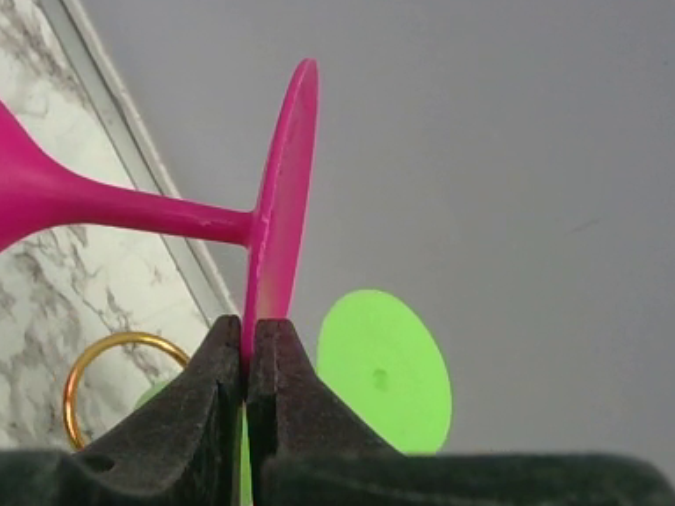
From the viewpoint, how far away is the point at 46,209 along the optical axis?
0.146 meters

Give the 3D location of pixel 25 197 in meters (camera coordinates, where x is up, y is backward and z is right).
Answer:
(0.012, -0.143, -0.067)

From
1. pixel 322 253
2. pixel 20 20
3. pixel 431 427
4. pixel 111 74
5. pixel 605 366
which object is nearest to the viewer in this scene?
pixel 431 427

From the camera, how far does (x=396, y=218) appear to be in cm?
51.1

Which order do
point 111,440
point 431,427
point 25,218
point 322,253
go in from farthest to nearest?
point 322,253 > point 431,427 > point 25,218 > point 111,440

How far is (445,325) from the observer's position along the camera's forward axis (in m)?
0.512

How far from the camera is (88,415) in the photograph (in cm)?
51.1

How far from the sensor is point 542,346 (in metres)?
0.469

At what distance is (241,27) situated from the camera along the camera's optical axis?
0.548 metres

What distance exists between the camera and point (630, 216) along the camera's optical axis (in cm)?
40.9

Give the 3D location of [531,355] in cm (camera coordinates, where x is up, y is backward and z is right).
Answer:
(-6.9, -47.5, 12.9)

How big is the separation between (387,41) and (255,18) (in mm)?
124

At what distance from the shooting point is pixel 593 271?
0.433 meters

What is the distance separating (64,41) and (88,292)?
0.857 ft

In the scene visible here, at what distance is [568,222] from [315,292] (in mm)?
224

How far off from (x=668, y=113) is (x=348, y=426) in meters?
0.354

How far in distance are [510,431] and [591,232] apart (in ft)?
0.530

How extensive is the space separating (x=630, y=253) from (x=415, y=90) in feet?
0.557

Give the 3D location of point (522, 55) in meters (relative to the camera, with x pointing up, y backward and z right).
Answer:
(0.117, -0.418, 0.110)

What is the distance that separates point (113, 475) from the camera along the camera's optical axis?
0.068 meters

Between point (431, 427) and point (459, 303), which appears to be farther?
point (459, 303)

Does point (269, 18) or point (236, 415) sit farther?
point (269, 18)

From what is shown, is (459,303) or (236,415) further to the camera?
(459,303)
